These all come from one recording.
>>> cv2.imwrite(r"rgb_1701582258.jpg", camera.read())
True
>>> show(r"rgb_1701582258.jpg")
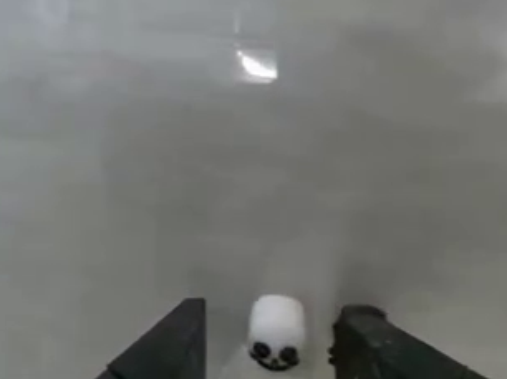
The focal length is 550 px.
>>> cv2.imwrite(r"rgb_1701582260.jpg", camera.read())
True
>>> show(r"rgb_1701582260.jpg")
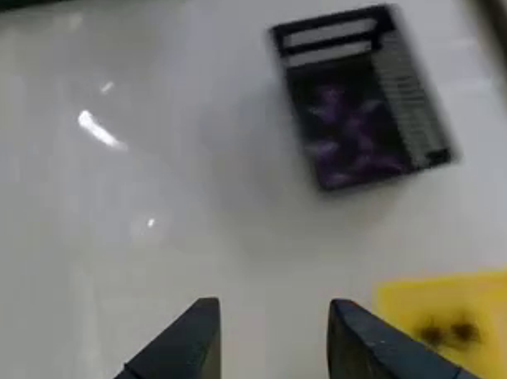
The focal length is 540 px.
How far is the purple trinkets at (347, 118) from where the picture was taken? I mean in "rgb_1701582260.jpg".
around 47.8 centimetres

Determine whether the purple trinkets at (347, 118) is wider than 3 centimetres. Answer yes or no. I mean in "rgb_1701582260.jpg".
yes

